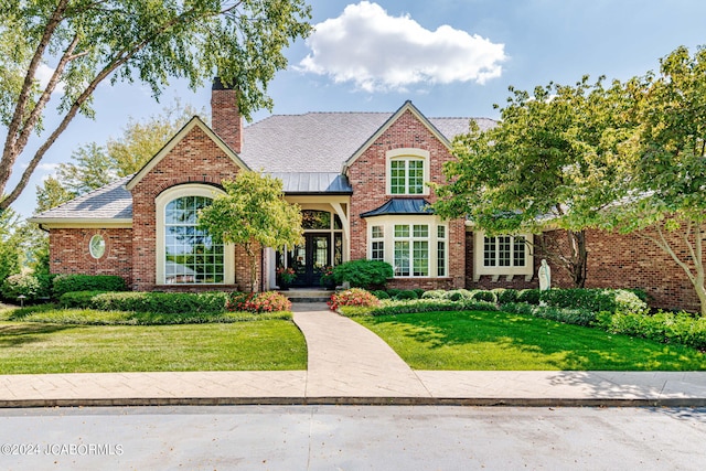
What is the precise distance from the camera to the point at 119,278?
47.8 feet

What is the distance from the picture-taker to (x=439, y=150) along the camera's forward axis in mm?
15938

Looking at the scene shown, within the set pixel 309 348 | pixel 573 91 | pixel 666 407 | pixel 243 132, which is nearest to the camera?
pixel 666 407

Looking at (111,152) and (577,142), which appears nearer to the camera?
(577,142)

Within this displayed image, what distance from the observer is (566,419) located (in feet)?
16.9

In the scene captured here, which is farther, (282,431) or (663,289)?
(663,289)

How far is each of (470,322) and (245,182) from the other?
734 centimetres

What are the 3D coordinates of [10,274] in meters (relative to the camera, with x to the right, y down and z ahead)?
(-12.69, 1.43, 15.34)

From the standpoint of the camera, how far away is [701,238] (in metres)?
10.4

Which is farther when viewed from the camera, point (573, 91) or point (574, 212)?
point (573, 91)

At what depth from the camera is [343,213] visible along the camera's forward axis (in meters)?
16.0

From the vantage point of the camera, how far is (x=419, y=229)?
1555 cm

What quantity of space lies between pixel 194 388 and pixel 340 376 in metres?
2.13

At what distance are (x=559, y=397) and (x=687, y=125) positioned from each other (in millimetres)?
7103

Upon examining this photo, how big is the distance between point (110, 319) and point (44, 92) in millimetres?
6267

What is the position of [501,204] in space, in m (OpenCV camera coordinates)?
(4.10, -0.85, 11.46)

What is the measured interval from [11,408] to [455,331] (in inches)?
320

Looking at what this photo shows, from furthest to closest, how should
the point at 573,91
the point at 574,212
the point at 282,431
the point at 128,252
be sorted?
the point at 128,252 → the point at 573,91 → the point at 574,212 → the point at 282,431

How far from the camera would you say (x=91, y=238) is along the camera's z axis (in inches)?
592

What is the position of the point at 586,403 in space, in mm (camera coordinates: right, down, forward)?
(3159, 2270, 5609)

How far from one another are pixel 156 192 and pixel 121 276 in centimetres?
349

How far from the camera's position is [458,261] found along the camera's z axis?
51.7ft

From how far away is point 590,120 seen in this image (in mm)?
11438
